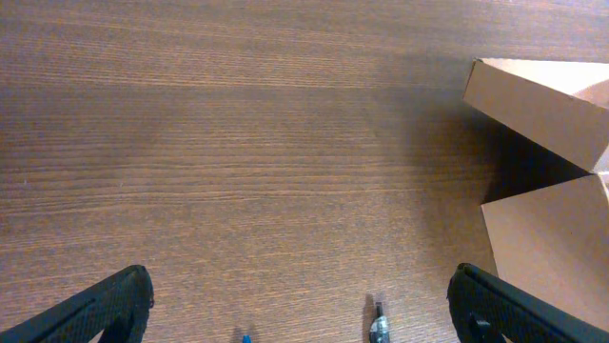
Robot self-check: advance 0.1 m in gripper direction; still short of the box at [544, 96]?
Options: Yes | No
Yes
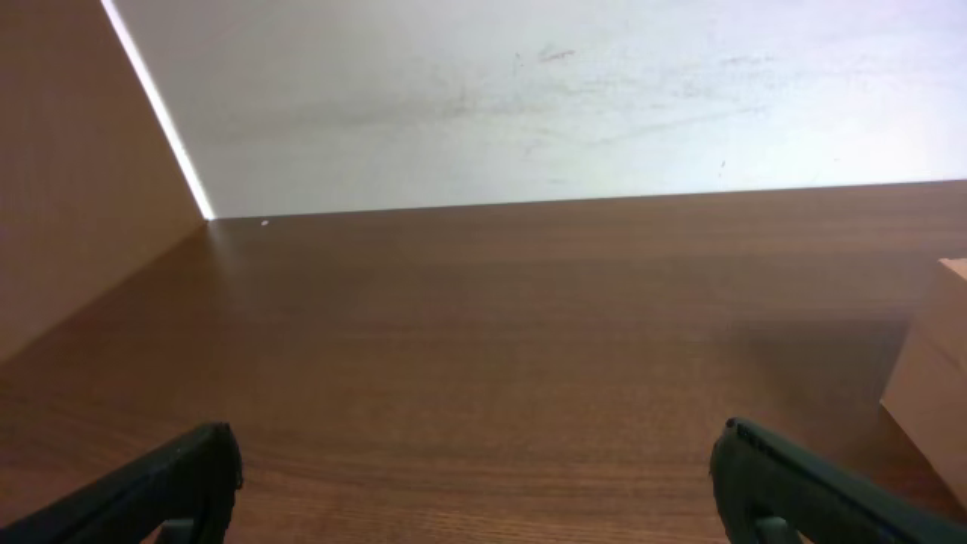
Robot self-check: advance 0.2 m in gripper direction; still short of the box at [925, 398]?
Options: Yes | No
No
